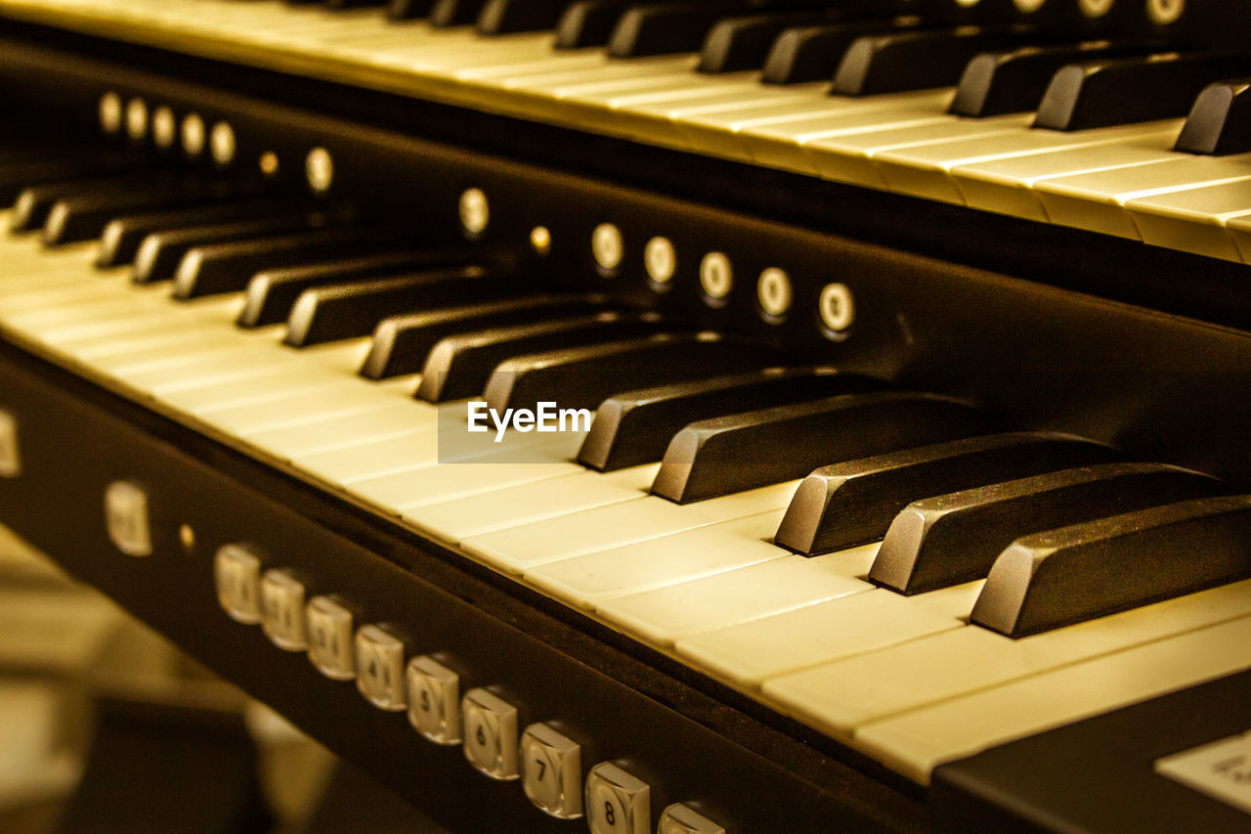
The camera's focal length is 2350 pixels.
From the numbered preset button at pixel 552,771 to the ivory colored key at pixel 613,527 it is five centimetres.
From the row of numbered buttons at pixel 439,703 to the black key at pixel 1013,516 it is thirteen centimetres.
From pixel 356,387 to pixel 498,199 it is nine centimetres.
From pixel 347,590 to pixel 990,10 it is twenty centimetres.
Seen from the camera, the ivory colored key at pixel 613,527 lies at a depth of forty-five centimetres.
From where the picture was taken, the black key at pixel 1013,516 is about forty-two centimetres away.
